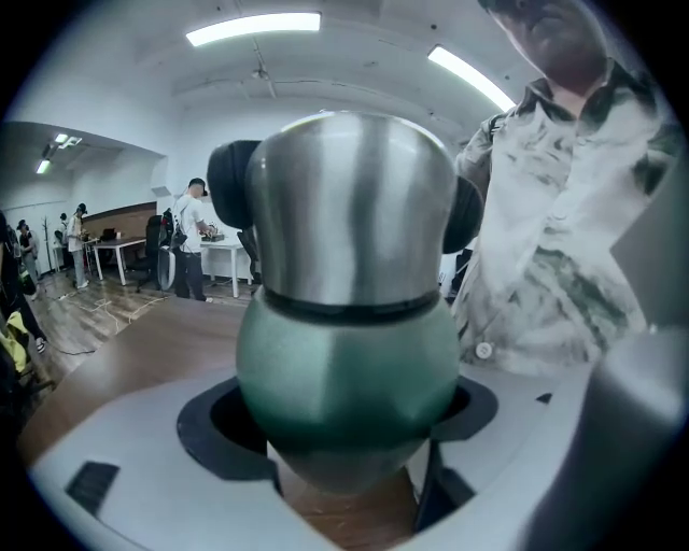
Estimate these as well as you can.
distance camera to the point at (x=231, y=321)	466 mm
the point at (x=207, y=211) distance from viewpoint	2081 mm
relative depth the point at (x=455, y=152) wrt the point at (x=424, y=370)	2180 mm
